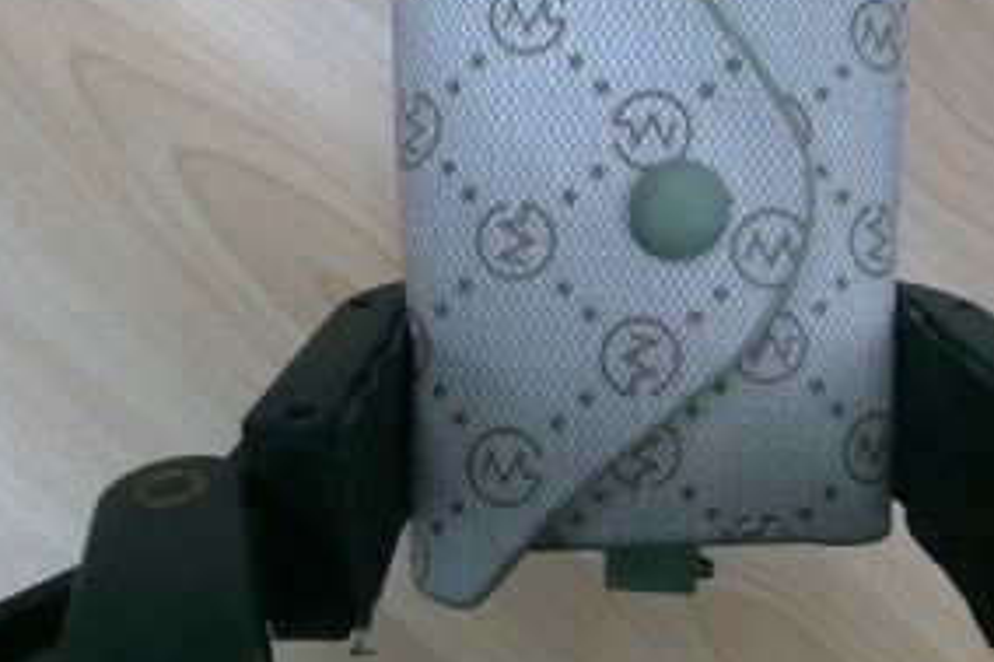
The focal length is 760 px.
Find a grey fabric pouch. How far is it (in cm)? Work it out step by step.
Position in the image: (652, 215)
Opposite edges: (407, 234), (894, 234)
Apparent span = 894 - 407 = 487 px
Real span ≈ 5.5 cm
Depth = focal length × real span / apparent span = 760 × 5.5 / 487 = 8.6 cm
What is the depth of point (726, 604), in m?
0.179
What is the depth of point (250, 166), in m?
0.163
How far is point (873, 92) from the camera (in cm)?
8.3
